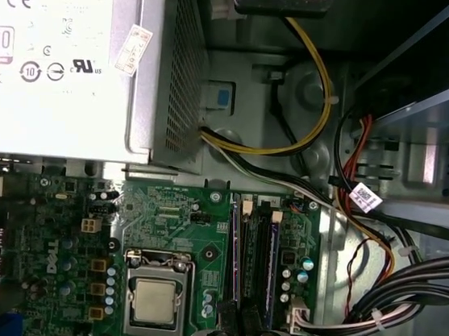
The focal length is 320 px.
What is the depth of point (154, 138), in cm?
10.0
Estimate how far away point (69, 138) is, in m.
0.100
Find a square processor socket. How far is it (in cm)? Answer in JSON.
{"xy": [154, 296], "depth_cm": 23.7}
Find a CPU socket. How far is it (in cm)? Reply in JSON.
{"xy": [160, 275], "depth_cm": 23.7}
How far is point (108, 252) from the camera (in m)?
0.243
